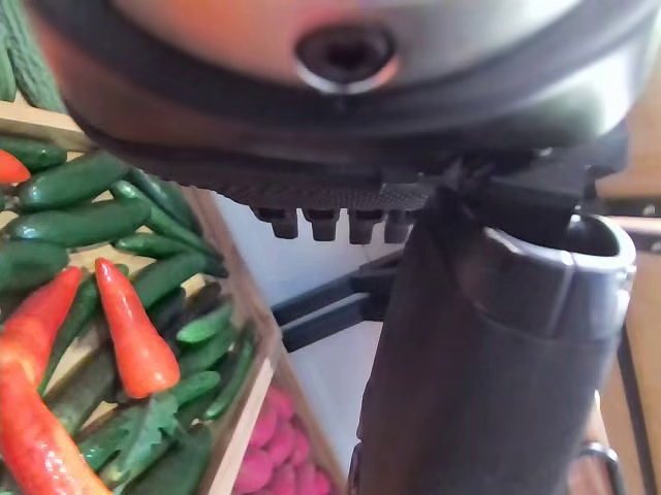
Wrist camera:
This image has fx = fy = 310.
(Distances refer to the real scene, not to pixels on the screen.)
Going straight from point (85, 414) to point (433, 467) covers 11.2 inches.
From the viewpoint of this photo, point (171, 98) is 1.5 inches away.
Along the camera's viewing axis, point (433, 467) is 3.1 inches out.
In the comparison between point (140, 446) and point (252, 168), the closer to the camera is point (252, 168).
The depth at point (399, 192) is 2.4 inches.
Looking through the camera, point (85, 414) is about 9.4 inches away.
